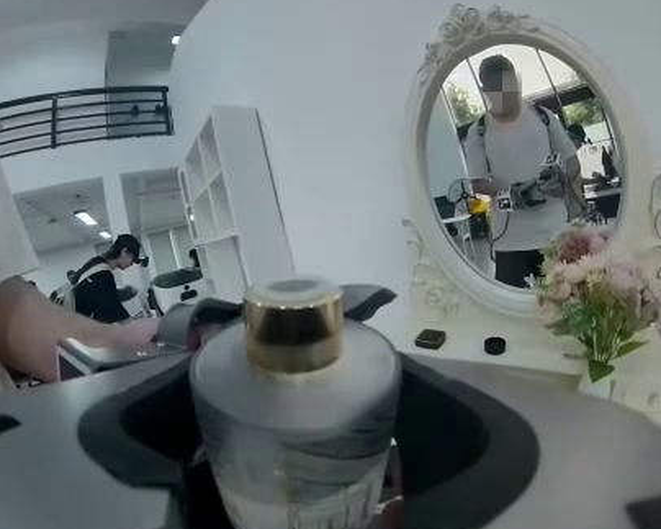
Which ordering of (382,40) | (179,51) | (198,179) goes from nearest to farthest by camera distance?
(382,40), (198,179), (179,51)

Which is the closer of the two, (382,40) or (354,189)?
(382,40)

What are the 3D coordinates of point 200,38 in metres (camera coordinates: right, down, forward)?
(-1.096, -1.981, 1.460)

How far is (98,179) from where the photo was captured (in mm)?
2103

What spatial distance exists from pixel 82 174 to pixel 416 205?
11.550 ft

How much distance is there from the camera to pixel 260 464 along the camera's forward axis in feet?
0.181

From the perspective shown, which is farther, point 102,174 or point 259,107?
point 102,174

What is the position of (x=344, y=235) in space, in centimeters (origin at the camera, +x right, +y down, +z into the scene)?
(5.4, -11.2, 94.2)

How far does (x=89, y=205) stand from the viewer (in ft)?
9.393

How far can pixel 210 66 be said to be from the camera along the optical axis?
56.11 inches

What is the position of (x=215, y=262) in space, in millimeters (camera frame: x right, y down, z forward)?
(-830, -1, 1667)

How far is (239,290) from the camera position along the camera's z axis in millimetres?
1789

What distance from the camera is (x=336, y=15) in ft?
2.028

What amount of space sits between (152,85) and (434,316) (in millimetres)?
4394

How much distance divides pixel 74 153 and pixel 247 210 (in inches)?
116.57

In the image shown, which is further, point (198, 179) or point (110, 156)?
point (110, 156)

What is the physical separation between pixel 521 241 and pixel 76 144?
402.9 cm

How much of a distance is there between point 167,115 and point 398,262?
147.69 inches

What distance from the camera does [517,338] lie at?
53.5 centimetres

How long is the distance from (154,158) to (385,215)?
323.0 centimetres

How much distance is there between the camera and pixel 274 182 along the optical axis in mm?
1220

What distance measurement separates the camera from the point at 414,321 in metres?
0.765

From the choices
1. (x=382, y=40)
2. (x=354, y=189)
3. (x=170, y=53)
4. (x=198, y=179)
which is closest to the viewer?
(x=382, y=40)
